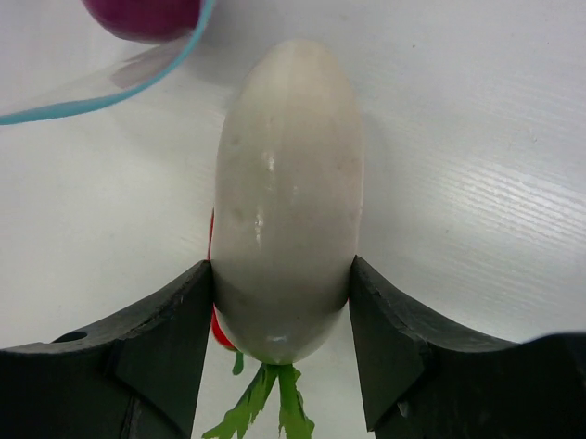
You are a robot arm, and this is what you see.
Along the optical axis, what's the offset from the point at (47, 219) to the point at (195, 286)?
Roughly -7.1 inches.

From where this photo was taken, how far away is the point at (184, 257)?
Roughly 10.3 inches.

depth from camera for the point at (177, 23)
Roughly 7.5 inches.

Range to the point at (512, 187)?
Roughly 7.9 inches.

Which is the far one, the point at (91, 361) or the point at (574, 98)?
The point at (574, 98).

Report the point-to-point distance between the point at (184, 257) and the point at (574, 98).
Roughly 9.9 inches.

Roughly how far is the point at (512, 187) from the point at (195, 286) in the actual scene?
Roughly 7.0 inches.

